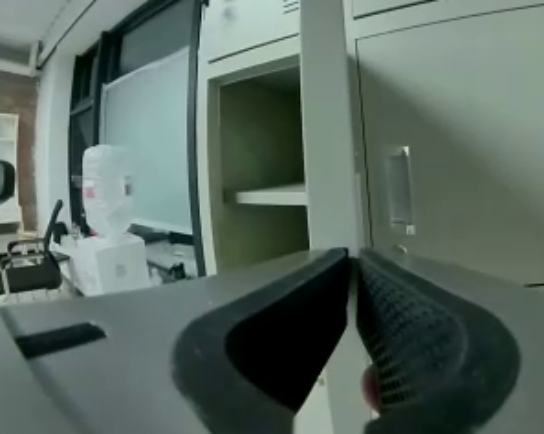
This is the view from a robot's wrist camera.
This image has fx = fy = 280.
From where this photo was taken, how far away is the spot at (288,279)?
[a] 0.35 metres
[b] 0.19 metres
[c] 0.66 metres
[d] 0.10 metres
d
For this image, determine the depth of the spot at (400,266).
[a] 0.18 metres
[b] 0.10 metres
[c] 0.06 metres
b
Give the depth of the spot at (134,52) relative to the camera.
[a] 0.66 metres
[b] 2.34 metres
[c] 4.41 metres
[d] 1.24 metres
b
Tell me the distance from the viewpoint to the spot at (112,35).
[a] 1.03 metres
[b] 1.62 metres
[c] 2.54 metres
c
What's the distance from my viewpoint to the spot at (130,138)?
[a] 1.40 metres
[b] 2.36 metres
b
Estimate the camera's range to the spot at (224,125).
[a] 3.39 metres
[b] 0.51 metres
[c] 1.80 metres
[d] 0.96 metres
b
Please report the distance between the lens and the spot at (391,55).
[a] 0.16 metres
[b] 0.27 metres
b
